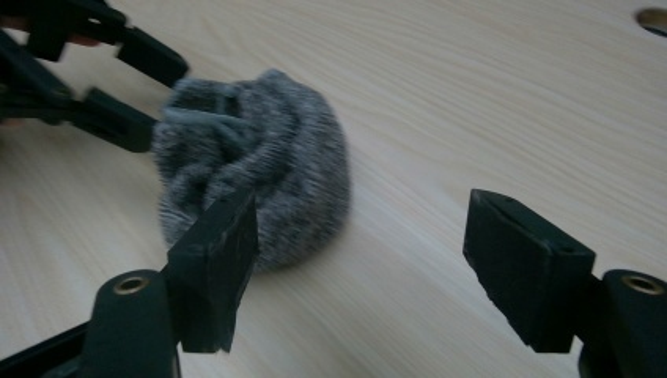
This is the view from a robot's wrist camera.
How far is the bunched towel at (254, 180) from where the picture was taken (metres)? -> About 0.168 metres.
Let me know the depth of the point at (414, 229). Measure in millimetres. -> Close to 188 millimetres.
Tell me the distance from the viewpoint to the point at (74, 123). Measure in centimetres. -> Estimated at 18.0 centimetres.
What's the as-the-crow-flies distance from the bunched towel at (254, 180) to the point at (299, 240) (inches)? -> Approximately 1.5 inches.
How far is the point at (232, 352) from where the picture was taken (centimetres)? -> Maybe 15.5 centimetres.
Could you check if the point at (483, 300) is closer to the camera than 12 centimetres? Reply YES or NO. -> NO
